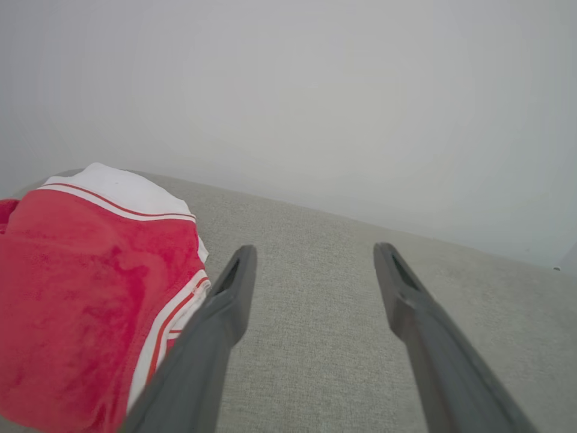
How far is the garment near x=65, y=300 from the spot at x=305, y=57?
=> About 0.438 metres.
What distance separates the garment near x=65, y=300 from the camera?
=> 0.189 metres or so.
Depth-wise, how much farther is the spot at x=394, y=201 than the spot at x=305, y=57?
=> About 0.128 metres.
i need the depth for the spot at x=478, y=183
=> Approximately 0.559 metres.
So how far away from us is the spot at x=427, y=320 in this picture?
=> I'd estimate 0.069 metres.
The spot at x=394, y=302 or the spot at x=75, y=242: which one is nearer the camera?
=> the spot at x=394, y=302
